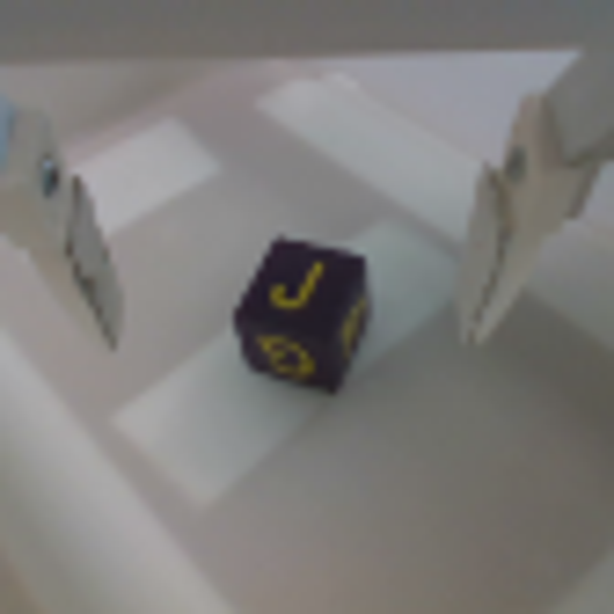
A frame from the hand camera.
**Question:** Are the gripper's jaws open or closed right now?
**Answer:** Open

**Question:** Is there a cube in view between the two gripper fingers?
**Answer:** Yes, a dark cube sits between the two fingers.

**Question:** depth of the surface at (179,193)
(Unit: millimeters) Just the number.
**Answer:** 333

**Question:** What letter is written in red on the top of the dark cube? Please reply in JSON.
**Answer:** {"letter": "J", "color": "yellow", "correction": "The letter is yellow, not red."}

**Question:** Check: the surface at (40,573) nearer than 500mm to camera? (Y/N)
**Answer:** Y

**Question:** In terms of distance to the camera, which is greater: the surface at (456,186) or the white tray floor at pixel (149,456)?
**Answer:** surface at (456,186)

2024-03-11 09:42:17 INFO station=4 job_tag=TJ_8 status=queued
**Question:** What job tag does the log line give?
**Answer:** TJ_8

**Question:** Is the surface at (230,515) in excess of 330mm from the lens? (Y/N)
**Answer:** N

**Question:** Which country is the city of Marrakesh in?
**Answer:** Marrakesh is in Morocco.

